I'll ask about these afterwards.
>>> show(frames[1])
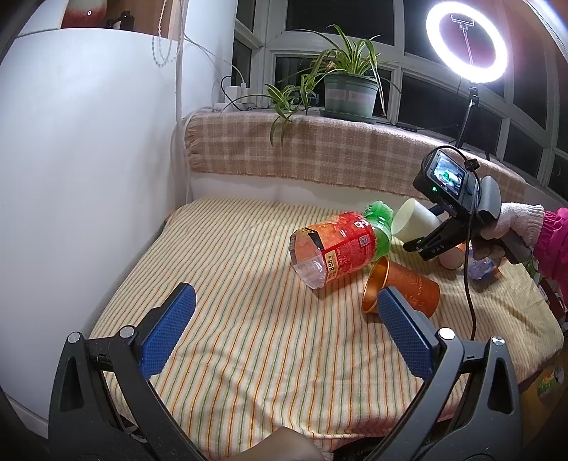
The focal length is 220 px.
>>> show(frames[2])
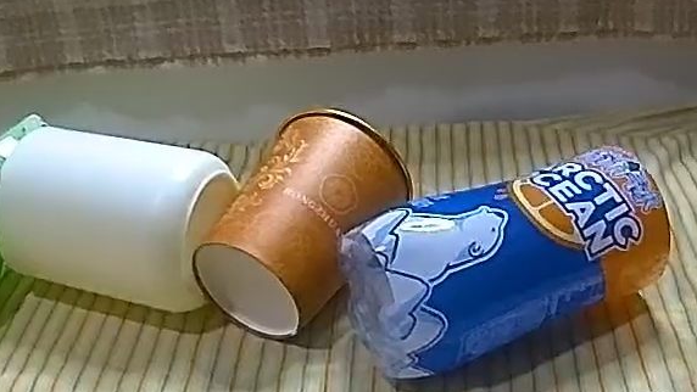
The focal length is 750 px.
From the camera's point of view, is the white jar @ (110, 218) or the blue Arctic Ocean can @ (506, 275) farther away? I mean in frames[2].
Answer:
the white jar
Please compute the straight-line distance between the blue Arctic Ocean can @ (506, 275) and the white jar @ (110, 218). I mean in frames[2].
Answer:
6.3 inches
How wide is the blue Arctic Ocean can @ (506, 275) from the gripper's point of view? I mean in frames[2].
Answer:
2.4 inches
